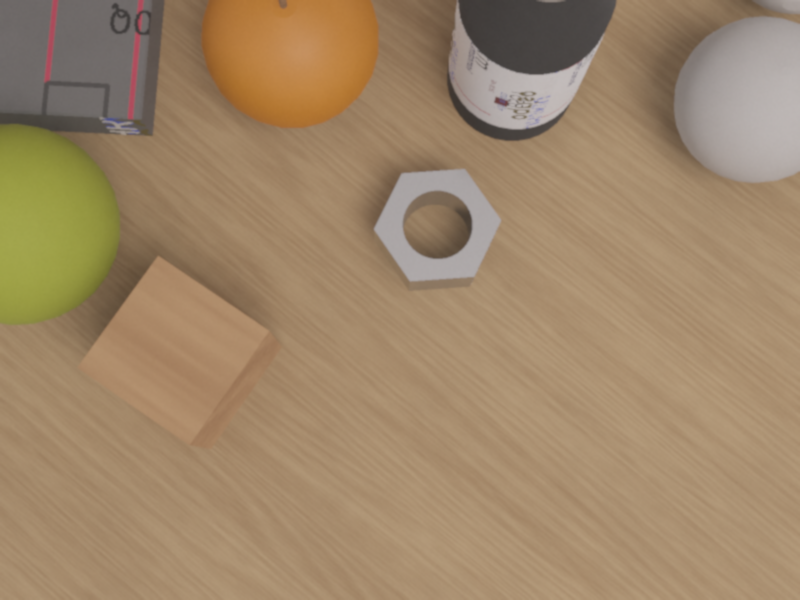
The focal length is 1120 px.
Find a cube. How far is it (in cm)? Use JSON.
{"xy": [181, 355], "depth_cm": 35.8}
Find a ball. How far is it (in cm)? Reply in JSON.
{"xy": [743, 100], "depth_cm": 36.5}
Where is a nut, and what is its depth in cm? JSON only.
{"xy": [452, 197], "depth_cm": 39.6}
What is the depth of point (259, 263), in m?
0.41
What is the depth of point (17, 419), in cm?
39.8
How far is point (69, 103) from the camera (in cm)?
39.5
